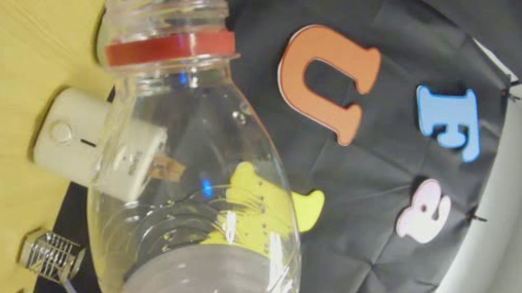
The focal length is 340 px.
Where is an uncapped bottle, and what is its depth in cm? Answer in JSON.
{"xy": [193, 195], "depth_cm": 7.9}
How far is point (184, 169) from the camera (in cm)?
7.9
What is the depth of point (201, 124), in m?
0.080
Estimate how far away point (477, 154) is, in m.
1.091
